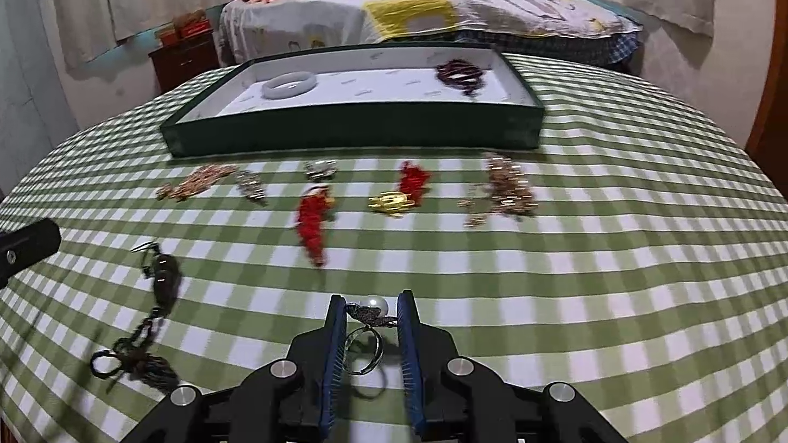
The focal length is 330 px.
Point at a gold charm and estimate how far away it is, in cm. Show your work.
Position in the image: (392, 202)
Endpoints: (368, 203), (414, 203)
Size in pixels = 414 - 368 = 46 px
Physical size ≈ 2.6 cm
Distance from the camera = focal length * physical size / size in pixels = 330 * 2.6 / 46 = 18.7 cm
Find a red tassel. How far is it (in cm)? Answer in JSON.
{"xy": [314, 220], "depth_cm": 17.8}
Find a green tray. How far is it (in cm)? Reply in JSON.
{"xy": [346, 130], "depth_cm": 24.0}
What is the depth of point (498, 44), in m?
0.720
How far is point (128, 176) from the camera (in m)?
0.271
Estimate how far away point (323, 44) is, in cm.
72.4
